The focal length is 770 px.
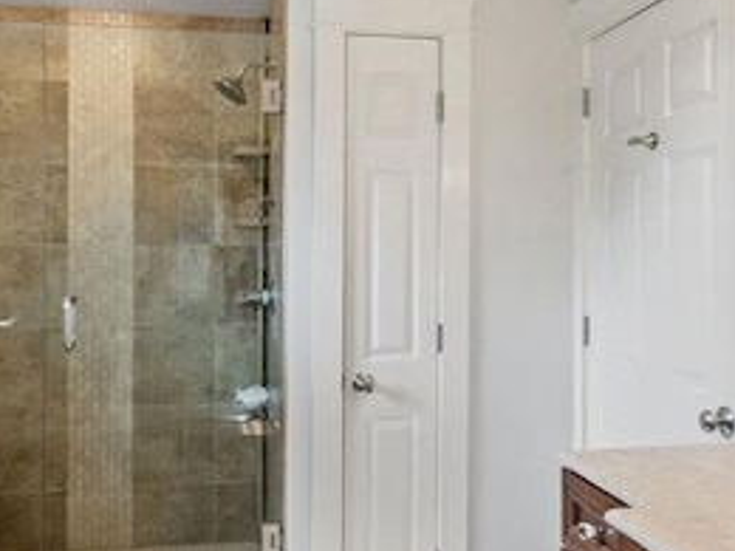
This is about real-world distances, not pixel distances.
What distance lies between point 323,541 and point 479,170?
4.44 feet

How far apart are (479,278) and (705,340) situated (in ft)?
2.70

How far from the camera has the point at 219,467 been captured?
3.08 m

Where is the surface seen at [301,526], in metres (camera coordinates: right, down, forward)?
(-0.22, 0.84, 2.54)

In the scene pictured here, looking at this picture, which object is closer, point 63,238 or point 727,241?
point 727,241

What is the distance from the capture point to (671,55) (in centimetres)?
214

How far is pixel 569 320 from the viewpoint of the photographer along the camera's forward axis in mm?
2702

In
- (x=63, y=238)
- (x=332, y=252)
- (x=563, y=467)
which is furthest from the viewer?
(x=63, y=238)

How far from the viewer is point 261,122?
2.91m

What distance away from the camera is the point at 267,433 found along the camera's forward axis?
9.43ft

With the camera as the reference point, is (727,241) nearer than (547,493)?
Yes

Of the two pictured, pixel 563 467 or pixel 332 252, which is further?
pixel 332 252

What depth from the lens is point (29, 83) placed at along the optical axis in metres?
2.95

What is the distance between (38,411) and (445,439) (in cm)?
163

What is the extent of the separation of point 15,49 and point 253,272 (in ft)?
4.07

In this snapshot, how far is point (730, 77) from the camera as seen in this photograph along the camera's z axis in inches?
74.6

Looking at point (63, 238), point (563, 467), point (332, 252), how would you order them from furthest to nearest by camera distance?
point (63, 238) → point (332, 252) → point (563, 467)

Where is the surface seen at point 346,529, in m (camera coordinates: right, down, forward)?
(-0.07, 0.85, 2.55)

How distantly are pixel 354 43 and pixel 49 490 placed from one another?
7.01ft

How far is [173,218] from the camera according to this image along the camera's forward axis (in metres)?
3.10

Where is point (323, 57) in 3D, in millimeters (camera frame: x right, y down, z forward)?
(-144, -702, 2492)

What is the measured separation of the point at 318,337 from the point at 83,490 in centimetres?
135

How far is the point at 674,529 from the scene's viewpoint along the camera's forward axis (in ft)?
4.00
